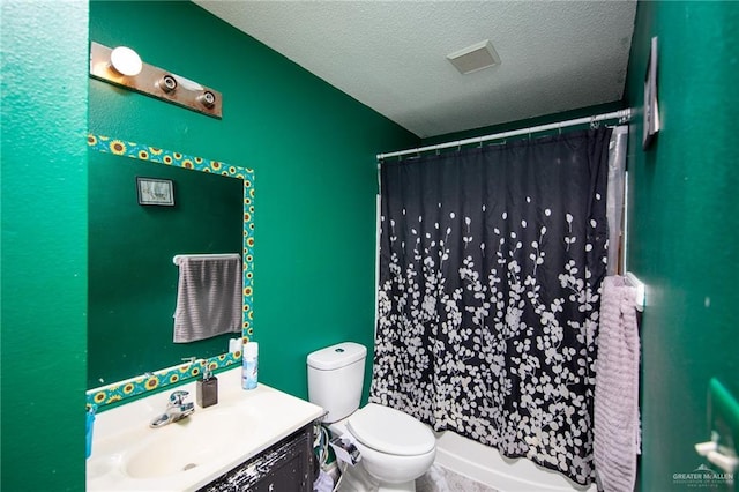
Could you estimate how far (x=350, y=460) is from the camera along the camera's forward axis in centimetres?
153

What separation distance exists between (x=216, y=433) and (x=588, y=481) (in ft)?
6.30

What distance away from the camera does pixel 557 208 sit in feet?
5.79

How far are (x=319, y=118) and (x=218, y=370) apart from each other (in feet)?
4.78

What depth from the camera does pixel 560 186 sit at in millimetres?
1763

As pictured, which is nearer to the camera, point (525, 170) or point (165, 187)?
point (165, 187)

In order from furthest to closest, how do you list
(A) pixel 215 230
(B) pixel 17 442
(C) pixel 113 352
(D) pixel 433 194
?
(D) pixel 433 194 → (A) pixel 215 230 → (C) pixel 113 352 → (B) pixel 17 442

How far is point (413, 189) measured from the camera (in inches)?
89.3

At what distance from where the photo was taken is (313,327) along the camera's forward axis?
1864 mm

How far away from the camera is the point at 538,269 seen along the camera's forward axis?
181 cm

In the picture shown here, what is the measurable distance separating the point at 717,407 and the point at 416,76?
190 centimetres

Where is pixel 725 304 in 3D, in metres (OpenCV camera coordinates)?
(0.47, 0.08, 0.42)

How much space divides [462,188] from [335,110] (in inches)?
38.1

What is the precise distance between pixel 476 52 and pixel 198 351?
6.32 ft

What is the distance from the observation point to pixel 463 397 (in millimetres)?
2025

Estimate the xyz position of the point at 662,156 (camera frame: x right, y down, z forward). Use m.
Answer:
(0.73, -0.22, 0.78)

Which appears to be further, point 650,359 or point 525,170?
point 525,170

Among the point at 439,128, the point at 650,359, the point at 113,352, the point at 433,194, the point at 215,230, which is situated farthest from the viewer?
the point at 439,128

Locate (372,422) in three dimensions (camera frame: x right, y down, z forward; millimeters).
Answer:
(16, 994, 1771)

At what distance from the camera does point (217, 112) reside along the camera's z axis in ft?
4.51

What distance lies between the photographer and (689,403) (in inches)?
21.5

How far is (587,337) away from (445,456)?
1241 mm

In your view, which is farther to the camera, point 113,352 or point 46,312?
point 113,352
